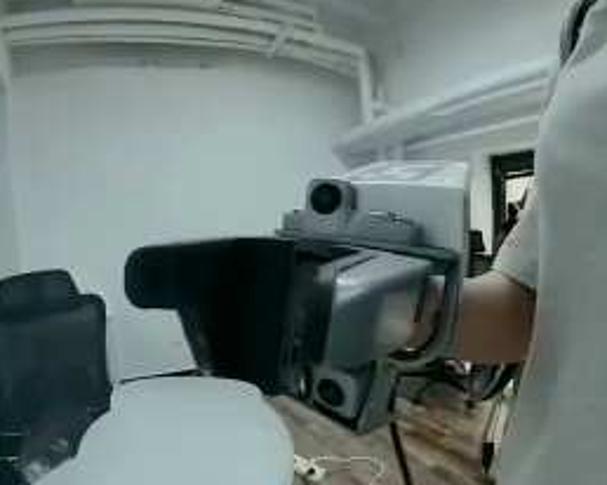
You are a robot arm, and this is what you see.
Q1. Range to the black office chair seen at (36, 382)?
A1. ~0.90 m

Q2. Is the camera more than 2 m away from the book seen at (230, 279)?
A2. This photo doesn't show any book.

